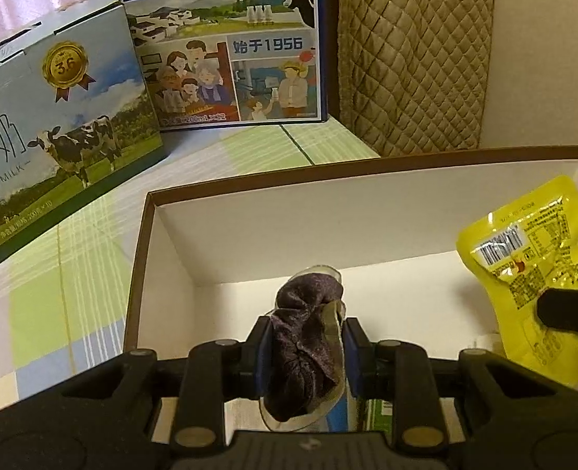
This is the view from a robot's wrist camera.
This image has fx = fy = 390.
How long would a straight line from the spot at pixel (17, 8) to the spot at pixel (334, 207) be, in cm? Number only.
126.7
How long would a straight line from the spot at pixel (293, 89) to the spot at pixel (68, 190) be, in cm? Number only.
28.3
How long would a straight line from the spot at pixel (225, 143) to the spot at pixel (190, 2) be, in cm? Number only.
17.5
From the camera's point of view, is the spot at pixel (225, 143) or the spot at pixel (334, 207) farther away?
spot at pixel (225, 143)
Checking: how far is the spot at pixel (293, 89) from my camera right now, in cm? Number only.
43.4
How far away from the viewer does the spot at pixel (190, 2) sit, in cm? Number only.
34.9
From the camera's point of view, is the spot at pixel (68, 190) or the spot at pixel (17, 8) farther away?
spot at pixel (17, 8)
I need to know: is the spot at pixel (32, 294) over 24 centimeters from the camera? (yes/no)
Yes.
